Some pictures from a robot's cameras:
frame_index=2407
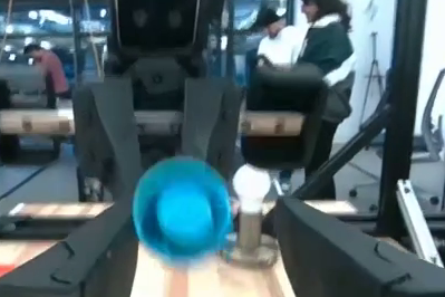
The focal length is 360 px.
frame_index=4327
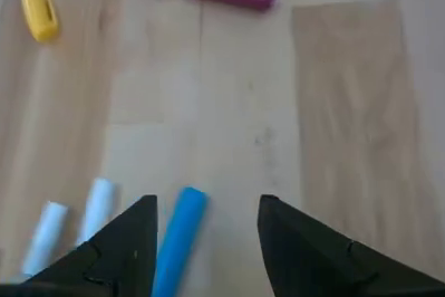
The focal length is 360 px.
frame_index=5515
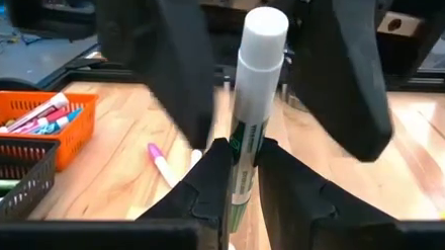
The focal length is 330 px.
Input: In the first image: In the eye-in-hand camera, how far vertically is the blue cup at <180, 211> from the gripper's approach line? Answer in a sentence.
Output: Offset is 0.4 inches up.
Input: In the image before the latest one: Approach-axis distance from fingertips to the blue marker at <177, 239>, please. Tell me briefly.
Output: Roughly 0.9 inches ahead of the tips.
